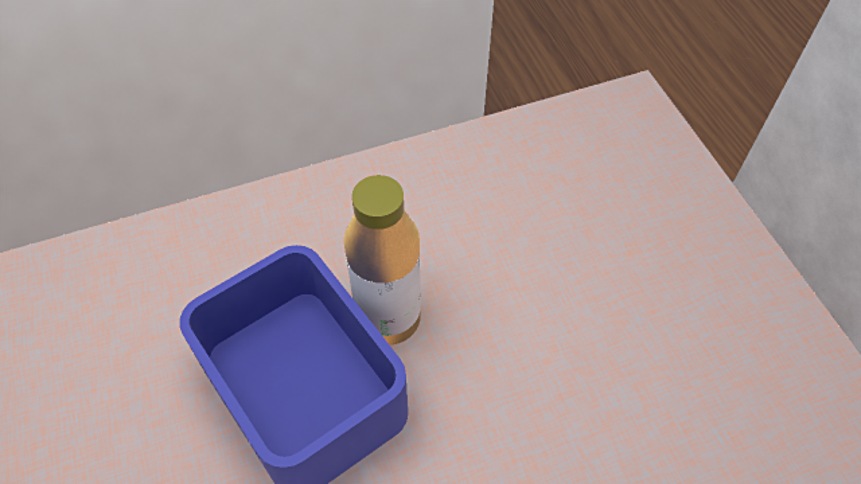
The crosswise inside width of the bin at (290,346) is 3.5 in.
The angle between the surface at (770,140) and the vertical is 0 deg.
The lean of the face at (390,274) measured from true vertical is 1 deg.
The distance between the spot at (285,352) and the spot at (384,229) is 5.8 in.
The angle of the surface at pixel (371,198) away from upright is 90 deg.
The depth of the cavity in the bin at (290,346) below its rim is 2.2 in.
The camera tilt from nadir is 34 deg.
